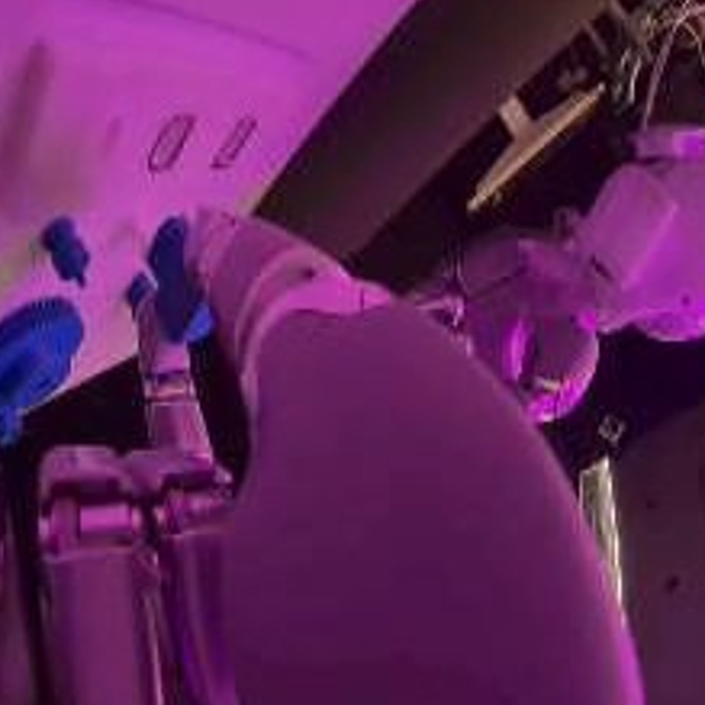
**Question:** Estimate the distance from the camera to the spot at pixel 88,239.
A: 15.3 cm B: 25.6 cm C: 9.2 cm D: 42.6 cm
**Answer:** A

**Question:** What is the Euclidean distance between the spot at pixel 94,275 and the spot at pixel 207,4?
A: 11.9 cm B: 19.8 cm
**Answer:** A

**Question:** dist the spot at pixel 1,217 to the spot at pixel 1,313?
A: 3.5 cm B: 5.2 cm
**Answer:** B

**Question:** How far back from the lens is the spot at pixel 94,275?
A: 9.3 cm B: 2.5 cm C: 4.8 cm D: 17.8 cm
**Answer:** D

**Question:** What's the spatial distance between the spot at pixel 88,239 and the spot at pixel 346,98?
A: 15.3 cm B: 8.4 cm
**Answer:** A

**Question:** How far does the spot at pixel 1,313 lie from the point of view of this shot?
A: 14.0 cm B: 38.4 cm C: 23.2 cm D: 8.4 cm
**Answer:** A

**Question:** What distance is the spot at pixel 1,217 from the camera at?
A: 5.8 cm B: 10.6 cm
**Answer:** B

